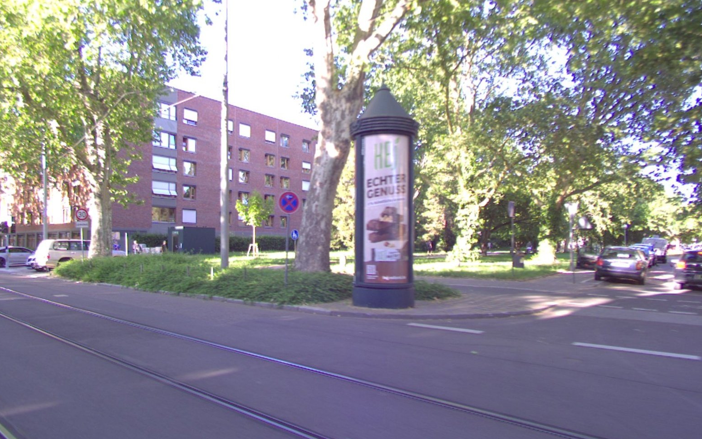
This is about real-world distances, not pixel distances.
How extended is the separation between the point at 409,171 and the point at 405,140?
0.70m

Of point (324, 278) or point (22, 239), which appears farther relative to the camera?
point (22, 239)

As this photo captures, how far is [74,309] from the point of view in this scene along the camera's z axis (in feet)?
33.9

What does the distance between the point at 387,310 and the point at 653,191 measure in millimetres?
36743

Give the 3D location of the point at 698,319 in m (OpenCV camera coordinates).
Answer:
(7.11, 2.01, 9.84)

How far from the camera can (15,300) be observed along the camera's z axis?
1176 centimetres

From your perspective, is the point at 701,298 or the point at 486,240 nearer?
the point at 701,298

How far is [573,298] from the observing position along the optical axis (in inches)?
519

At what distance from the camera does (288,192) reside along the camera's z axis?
12172 millimetres

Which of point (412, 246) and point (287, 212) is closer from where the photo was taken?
point (412, 246)

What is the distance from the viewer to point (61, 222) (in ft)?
179

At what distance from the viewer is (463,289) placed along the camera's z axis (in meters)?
15.1

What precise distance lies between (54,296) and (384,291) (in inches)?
403

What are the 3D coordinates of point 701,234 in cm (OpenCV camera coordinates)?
(5713, 246, 7899)

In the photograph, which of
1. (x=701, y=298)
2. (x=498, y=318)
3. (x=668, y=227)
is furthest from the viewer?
(x=668, y=227)

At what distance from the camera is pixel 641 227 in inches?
3033

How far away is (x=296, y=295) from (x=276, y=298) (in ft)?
1.95

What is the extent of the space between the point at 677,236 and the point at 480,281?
252ft

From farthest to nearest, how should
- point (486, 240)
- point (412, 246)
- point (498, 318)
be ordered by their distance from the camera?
point (486, 240) → point (412, 246) → point (498, 318)

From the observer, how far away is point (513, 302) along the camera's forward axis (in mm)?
11984

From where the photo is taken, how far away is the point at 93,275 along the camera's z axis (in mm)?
19091

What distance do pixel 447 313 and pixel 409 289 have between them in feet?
3.38

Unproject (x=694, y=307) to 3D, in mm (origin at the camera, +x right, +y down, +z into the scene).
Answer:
(8265, 2075, 11566)
